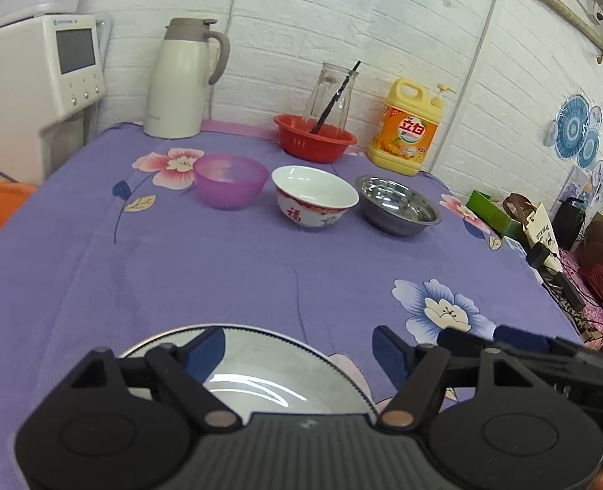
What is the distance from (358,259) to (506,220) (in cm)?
74.0

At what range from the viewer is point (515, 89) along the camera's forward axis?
718 mm

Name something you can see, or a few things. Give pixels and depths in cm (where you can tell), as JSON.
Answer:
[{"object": "cream thermos jug", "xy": [184, 77], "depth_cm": 49.1}, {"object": "red basket", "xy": [316, 140], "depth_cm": 56.6}, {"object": "purple plastic bowl", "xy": [231, 181]}, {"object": "glass jug", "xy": [329, 94]}, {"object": "tabletop", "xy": [220, 280], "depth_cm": 27.4}, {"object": "white appliance", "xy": [38, 82]}]

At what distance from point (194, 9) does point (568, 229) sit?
5.605ft

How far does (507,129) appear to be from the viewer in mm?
809

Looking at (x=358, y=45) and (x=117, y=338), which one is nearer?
(x=117, y=338)

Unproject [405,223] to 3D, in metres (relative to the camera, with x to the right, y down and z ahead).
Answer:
(0.143, -0.031, 0.400)

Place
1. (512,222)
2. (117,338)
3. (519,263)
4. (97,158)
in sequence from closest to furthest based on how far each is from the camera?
(117,338)
(97,158)
(519,263)
(512,222)

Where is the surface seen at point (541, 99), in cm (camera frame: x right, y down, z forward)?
(86.6, -54.7, 74.4)

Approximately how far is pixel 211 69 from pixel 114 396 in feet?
2.101

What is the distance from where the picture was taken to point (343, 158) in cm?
69.3

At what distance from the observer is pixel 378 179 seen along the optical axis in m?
0.482

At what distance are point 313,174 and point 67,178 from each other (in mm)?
375

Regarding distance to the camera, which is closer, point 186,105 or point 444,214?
point 186,105

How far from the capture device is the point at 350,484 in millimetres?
40

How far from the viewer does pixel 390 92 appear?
0.645m

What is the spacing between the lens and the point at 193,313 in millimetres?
234

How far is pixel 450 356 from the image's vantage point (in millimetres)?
89
